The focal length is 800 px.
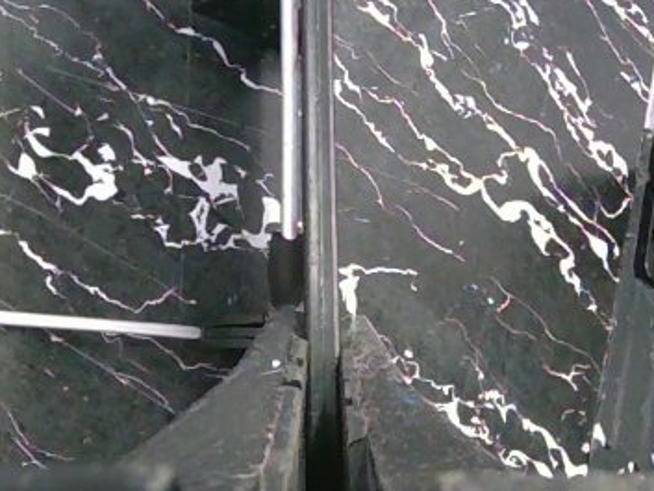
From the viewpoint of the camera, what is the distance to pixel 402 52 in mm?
457

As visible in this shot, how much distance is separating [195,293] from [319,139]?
0.674 feet

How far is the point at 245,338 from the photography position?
0.339m

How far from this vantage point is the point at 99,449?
0.291m

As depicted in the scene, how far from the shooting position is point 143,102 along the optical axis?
0.341m

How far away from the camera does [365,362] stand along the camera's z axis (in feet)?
0.368

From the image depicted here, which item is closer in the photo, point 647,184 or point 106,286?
point 106,286

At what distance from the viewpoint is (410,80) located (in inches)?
17.83

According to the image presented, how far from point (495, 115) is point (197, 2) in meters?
0.209

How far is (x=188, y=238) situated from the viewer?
1.104 feet

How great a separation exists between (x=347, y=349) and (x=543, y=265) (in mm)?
389

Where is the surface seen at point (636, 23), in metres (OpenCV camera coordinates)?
(0.254, -0.183, 0.649)

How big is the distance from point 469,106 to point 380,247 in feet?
0.422

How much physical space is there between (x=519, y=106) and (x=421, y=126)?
0.099 m

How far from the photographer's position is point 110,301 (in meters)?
0.309

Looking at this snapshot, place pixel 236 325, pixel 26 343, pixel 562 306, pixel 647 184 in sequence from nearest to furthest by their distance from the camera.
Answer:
pixel 26 343
pixel 236 325
pixel 562 306
pixel 647 184

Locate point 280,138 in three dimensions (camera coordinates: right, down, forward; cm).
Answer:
(-2.2, -5.1, 38.2)

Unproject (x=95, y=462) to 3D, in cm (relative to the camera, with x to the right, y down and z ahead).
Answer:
(-8.3, 7.8, 29.0)

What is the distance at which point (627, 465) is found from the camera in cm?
48.2

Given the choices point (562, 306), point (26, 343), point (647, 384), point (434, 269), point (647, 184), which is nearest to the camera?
point (26, 343)

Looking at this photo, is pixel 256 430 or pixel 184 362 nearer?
pixel 256 430

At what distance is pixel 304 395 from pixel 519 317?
14.33 inches

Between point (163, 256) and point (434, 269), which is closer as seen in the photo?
point (163, 256)
